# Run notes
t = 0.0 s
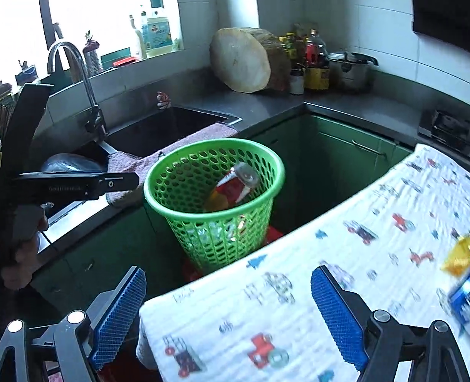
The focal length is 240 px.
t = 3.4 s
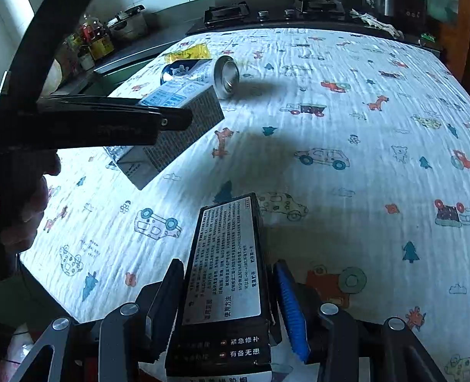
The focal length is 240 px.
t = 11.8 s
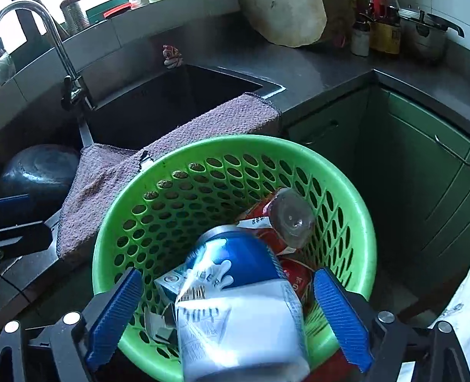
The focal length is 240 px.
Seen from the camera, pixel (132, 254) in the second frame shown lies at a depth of 19.2 cm.
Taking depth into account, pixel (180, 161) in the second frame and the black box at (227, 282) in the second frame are 18.0 cm apart.
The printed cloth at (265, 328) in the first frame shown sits 22.1 cm from the camera.
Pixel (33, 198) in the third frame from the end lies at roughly 13.2 cm from the camera.
